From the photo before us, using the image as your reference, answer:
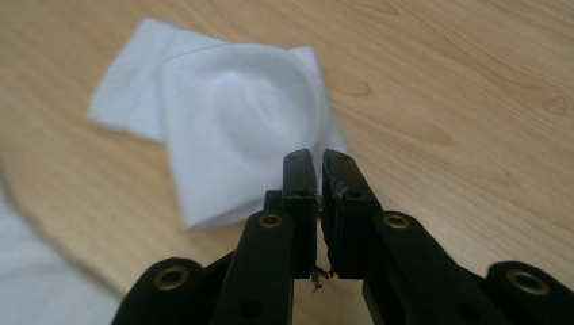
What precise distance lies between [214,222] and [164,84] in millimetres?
74

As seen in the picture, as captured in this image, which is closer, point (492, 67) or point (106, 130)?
point (106, 130)

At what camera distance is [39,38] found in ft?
0.559

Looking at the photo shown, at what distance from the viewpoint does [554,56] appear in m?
0.178

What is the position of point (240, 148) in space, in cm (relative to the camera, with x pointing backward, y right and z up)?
(-12.4, -1.9, 0.6)

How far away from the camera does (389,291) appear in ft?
0.208

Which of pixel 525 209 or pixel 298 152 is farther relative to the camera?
pixel 525 209

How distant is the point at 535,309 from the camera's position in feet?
0.165

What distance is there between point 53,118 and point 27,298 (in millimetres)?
87

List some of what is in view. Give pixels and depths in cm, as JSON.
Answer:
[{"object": "folded sock", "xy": [237, 115], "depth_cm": 12.9}]

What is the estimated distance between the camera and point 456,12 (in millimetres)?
188

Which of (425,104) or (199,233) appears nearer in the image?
(199,233)

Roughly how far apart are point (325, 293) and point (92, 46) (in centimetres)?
18.4

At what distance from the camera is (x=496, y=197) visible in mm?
145

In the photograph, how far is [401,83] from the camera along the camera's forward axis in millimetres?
167

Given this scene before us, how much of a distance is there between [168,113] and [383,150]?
0.354 ft

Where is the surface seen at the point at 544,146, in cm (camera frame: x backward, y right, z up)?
(-15.6, 13.8, 0.9)

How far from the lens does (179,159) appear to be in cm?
12.8
